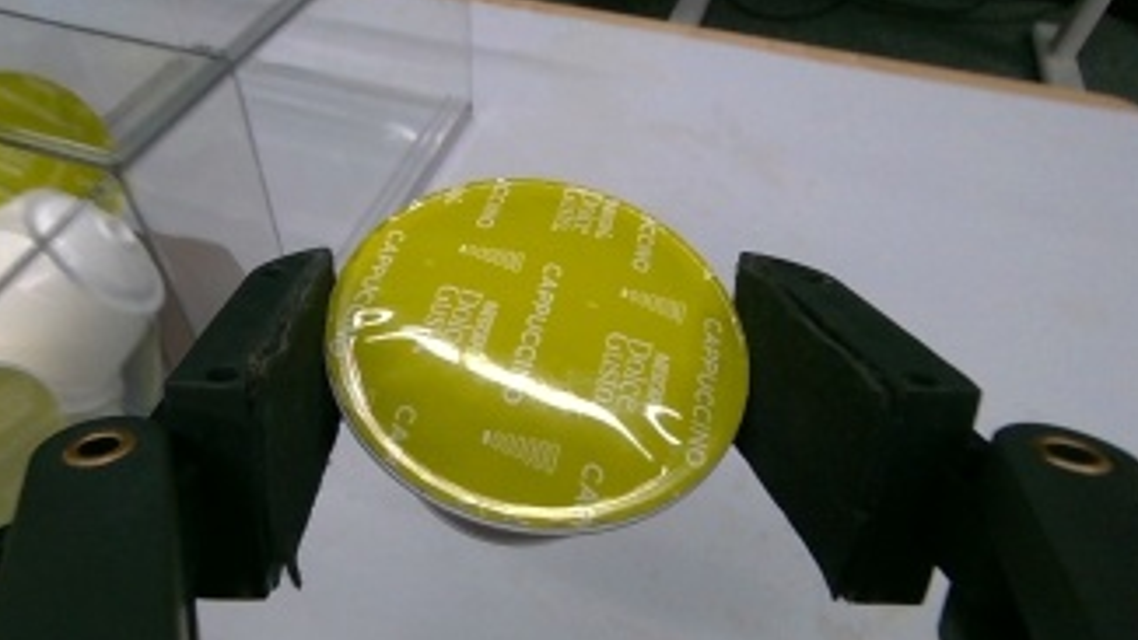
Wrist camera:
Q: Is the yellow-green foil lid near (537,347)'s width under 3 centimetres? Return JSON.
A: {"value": false}
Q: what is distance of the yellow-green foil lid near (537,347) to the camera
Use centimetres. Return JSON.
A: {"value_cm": 8.3}
